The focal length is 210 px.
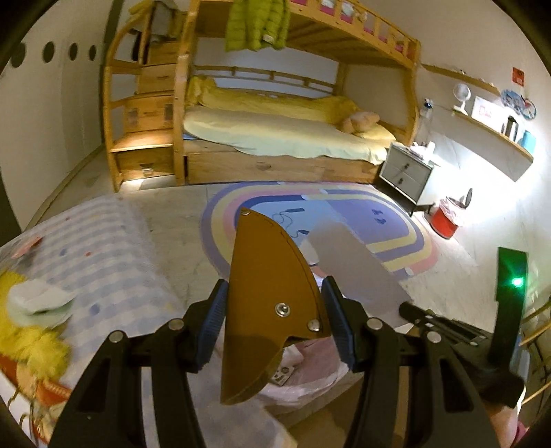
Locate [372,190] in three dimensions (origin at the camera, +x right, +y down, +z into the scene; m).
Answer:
(0.797, -0.352, 1.583)

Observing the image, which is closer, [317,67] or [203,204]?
[203,204]

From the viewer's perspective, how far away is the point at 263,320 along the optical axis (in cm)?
10.3

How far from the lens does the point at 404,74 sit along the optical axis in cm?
135.2

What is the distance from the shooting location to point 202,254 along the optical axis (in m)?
0.803

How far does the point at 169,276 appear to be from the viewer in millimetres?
691

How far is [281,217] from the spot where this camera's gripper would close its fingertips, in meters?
0.952

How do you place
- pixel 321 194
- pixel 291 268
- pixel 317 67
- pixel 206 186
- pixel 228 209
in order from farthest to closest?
pixel 317 67 > pixel 321 194 > pixel 206 186 > pixel 228 209 > pixel 291 268

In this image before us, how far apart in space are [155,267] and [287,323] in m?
0.243

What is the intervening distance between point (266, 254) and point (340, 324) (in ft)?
0.222

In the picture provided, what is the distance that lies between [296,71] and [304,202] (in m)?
1.995

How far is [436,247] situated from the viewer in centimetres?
112.2

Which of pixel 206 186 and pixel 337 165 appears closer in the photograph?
pixel 206 186

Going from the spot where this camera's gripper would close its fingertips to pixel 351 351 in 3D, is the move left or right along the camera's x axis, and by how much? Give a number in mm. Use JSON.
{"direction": "right", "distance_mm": 29}

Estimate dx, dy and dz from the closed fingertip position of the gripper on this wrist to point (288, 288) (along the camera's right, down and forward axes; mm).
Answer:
(8, -3, -14)

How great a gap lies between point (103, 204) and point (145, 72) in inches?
65.43

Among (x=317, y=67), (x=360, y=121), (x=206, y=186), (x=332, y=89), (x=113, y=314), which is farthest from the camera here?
(x=332, y=89)

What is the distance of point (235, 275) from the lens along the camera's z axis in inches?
4.89

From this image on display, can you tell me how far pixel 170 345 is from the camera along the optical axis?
0.202 ft

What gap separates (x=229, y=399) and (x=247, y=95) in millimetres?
2386

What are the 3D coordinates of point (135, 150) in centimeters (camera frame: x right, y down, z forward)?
(-87.4, -52.0, 104.7)

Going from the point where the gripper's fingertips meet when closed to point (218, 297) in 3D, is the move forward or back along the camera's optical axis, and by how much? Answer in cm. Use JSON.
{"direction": "back", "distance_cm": 3.1}

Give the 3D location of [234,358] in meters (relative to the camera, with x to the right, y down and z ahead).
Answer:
(-0.020, 0.061, 0.090)

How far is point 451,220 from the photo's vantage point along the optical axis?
3.653ft

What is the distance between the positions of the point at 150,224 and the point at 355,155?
140.0cm

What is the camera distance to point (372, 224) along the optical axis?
3.857 ft
